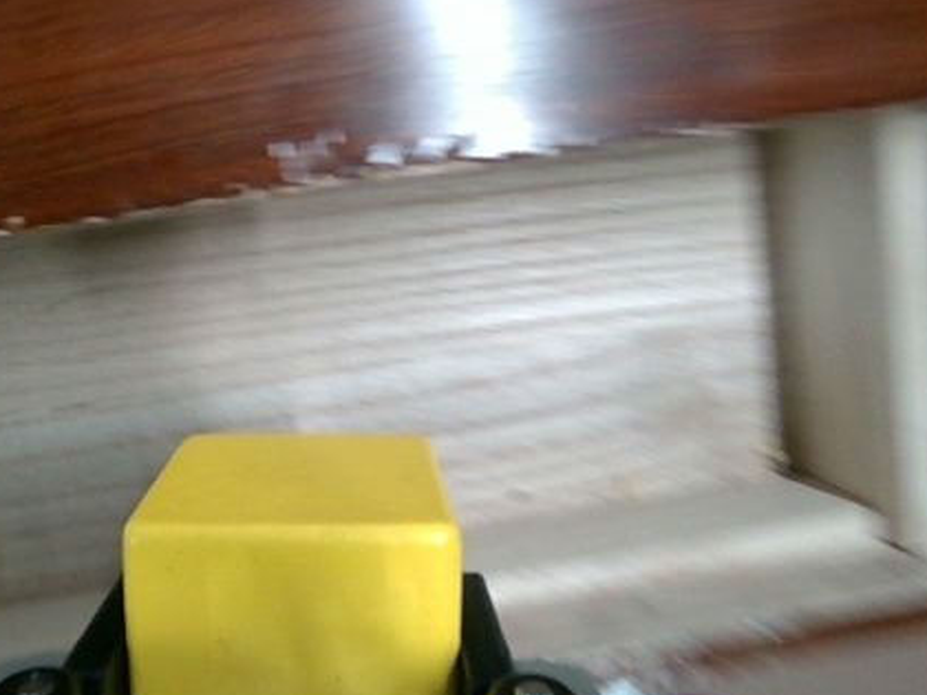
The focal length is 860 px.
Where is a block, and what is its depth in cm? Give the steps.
Location: (294, 563)
Edges: (129, 632), (457, 632)
Apparent span = 457 - 129 = 328 px
Actual span: about 4.9 cm
Distance from the camera = focal length * actual span / apparent span = 860 * 4.9 / 328 = 12.8 cm
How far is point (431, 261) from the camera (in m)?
0.261
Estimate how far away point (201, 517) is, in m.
0.128
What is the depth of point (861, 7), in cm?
17.6
